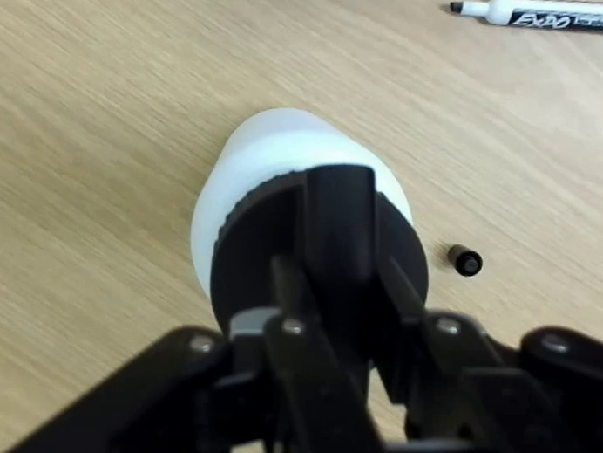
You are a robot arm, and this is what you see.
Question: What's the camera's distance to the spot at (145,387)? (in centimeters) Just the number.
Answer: 10.4

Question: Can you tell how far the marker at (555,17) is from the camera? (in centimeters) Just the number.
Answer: 42.5

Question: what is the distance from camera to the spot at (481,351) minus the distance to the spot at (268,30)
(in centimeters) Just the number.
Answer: -30.4

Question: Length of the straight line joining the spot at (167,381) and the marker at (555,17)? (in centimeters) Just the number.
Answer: 39.8

